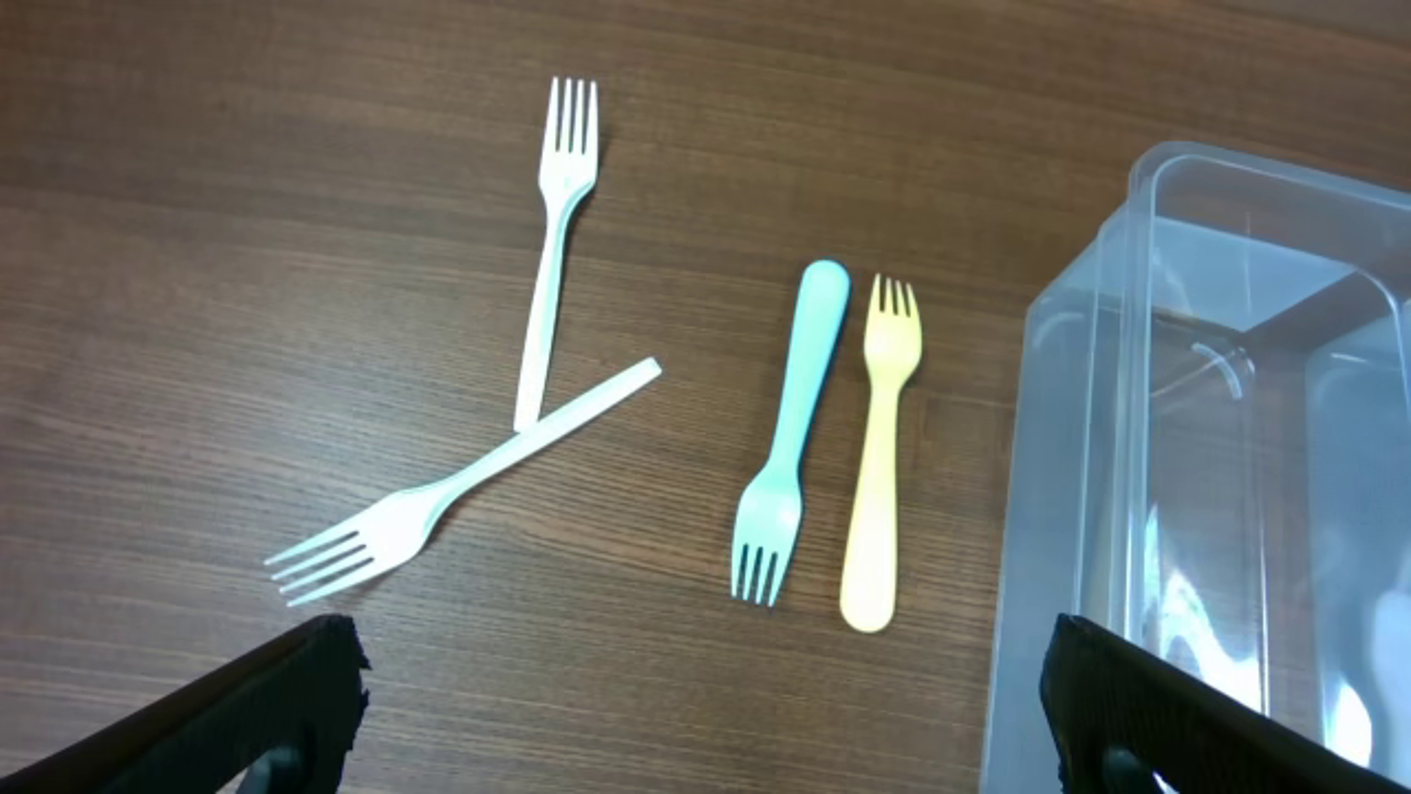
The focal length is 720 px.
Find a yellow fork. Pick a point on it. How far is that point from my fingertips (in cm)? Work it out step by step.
Where the fingertips would meet: at (699, 652), depth ≈ 9.5 cm
Yellow fork: at (894, 318), depth ≈ 32.4 cm
Forward = object depth − fingertip depth = 32.4 − 9.5 = 22.9 cm
Right of the fingertips ≈ 8.6 cm
Down from the fingertips ≈ -7.0 cm
Straight-line distance = √(forward² + right² + down²) = √(22.9² + 8.6² + (-7.0)²) = 25.4 cm
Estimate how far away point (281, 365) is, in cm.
30.3
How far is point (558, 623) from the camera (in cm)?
27.8
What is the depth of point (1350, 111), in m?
0.397
